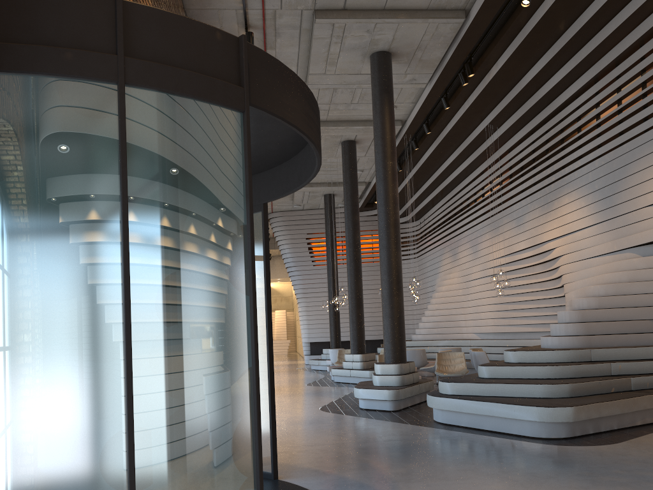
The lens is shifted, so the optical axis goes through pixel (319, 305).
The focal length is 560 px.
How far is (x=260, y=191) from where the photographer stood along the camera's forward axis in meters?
5.03

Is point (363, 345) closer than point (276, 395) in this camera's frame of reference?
No

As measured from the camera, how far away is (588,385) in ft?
22.3

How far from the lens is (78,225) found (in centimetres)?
234

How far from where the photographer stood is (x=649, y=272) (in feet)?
25.9

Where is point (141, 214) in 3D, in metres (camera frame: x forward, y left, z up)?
(2.45, 0.78, 0.40)

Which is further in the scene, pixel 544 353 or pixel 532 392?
pixel 544 353

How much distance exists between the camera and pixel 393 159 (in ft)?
31.2

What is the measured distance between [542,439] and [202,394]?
4816 mm

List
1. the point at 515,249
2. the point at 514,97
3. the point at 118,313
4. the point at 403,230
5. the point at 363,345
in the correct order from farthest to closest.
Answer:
the point at 403,230
the point at 363,345
the point at 515,249
the point at 514,97
the point at 118,313

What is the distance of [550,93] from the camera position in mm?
10164

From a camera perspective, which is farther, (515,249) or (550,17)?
(515,249)

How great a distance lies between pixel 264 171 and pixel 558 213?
7.49 meters

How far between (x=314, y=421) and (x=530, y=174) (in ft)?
23.6

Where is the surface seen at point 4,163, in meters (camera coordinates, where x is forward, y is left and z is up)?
(2.28, 1.28, 0.58)

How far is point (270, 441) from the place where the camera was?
493 centimetres

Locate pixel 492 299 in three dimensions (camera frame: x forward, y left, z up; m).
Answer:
(14.13, -4.34, 0.16)

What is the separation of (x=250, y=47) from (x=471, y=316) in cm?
1349

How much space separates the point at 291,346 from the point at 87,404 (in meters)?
38.8

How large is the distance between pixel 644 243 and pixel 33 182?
8135 mm

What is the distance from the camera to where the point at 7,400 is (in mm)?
2233

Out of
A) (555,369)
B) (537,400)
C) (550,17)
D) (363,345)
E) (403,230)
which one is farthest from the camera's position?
(403,230)

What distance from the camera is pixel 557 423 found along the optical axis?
6.16 meters
